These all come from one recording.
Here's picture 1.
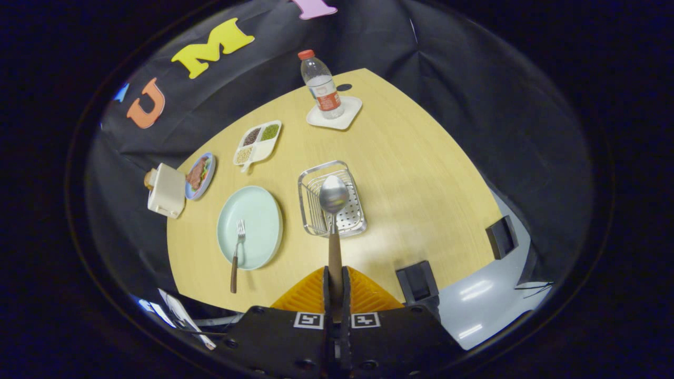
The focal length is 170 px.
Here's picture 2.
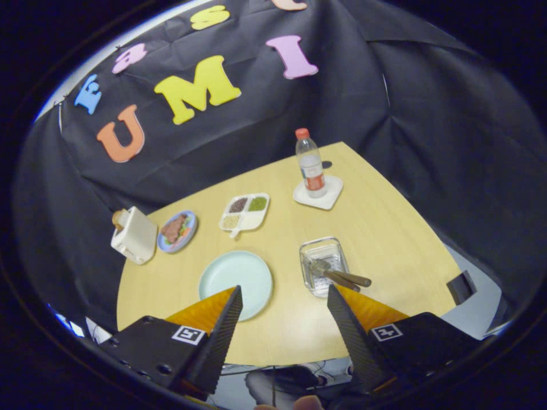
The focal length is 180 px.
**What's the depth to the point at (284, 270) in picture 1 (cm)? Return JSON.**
{"result_cm": 28.5}

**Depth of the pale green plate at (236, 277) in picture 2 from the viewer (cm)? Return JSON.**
{"result_cm": 41.4}

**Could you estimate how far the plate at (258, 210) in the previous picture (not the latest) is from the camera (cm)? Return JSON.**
{"result_cm": 34.6}

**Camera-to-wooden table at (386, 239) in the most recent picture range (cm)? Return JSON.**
{"result_cm": 36.0}

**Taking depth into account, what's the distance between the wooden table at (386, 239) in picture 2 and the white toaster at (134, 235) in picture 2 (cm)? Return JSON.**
{"result_cm": 79.2}

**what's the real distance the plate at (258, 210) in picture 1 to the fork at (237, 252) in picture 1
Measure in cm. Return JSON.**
{"result_cm": 12.4}

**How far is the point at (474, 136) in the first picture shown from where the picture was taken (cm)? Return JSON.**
{"result_cm": 60.7}

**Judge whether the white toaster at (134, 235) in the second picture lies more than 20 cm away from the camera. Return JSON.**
{"result": true}

